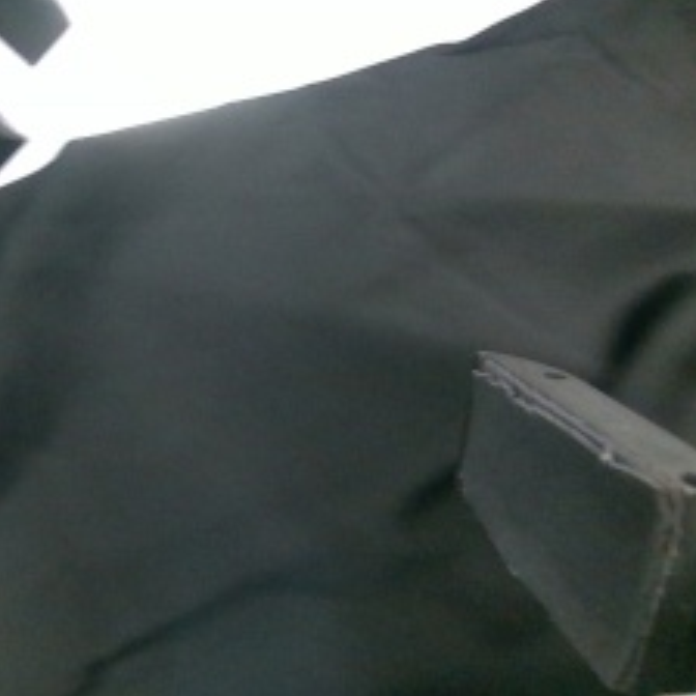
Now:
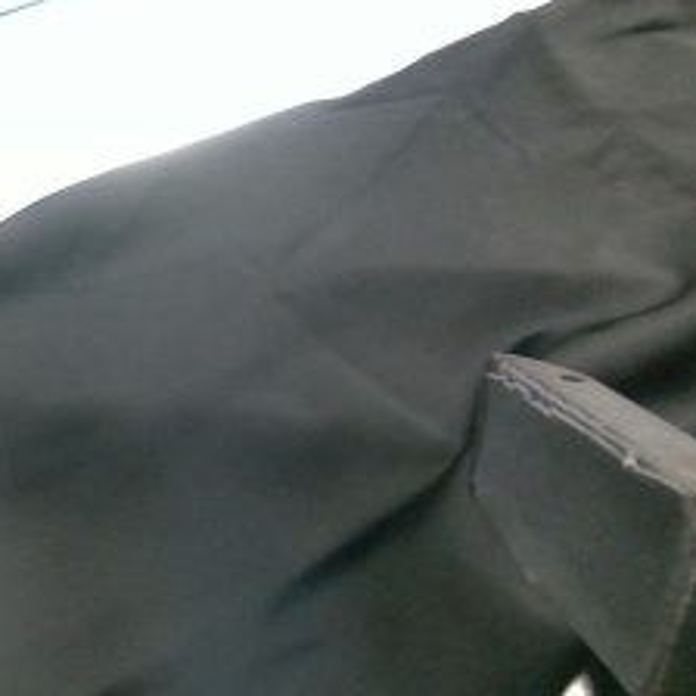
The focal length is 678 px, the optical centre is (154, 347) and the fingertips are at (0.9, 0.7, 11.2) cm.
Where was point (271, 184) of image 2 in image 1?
[392, 120]
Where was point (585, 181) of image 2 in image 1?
out of view
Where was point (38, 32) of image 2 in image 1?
out of view
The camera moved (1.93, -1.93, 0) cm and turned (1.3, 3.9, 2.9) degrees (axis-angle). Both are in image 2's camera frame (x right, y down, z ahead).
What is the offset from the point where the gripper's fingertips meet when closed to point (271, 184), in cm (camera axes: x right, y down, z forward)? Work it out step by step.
Match in image 1: (392, 120)
Lens distortion: small
Without the rotation = (392, 120) rotated by (-1.3, -3.9, -2.9) degrees = (329, 131)
Disparity in x = 329 - 271 = 58 px
Pixels from centre = 329 - 154 = 175 px
Depth = (focal length * move right - pixels from centre * move ahead) / disparity = (678 * 1.93 - 175 * 0) / 58 = (1308.54 - 0) / 58 = 1308.54 / 58 = 22.6 cm
Right of the camera = (x - centre x) * depth / focal length = (271 - 154) * 22.6 / 678 = 3.9 cm
Down from the camera = (y - centre y) * depth / focal length = (184 - 347) * 22.6 / 678 = -5.4 cm
From the fingertips = (right, down, depth) - fingertips = (3.9, -5.4, 22.6) - (0.9, 0.7, 11.2) = (3.0, -6.1, 11.4) cm
Is that point where the fingertips would close? no
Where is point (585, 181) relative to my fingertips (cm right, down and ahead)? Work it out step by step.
Match in image 1: out of view, so can't triangulate
Estimated depth ~ 22.3 cm
Right of the camera = (x - centre x) * depth / focal length = (585 - 154) * 22.3 / 678 = 14.2 cm
Down from the camera = (y - centre y) * depth / focal length = (181 - 347) * 22.3 / 678 = -5.5 cm
From the fingertips = (right, down, depth) - fingertips = (14.2, -5.5, 22.3) - (0.9, 0.7, 11.2) = (13.3, -6.2, 11.1) cm
Is that point where the fingertips would close? no
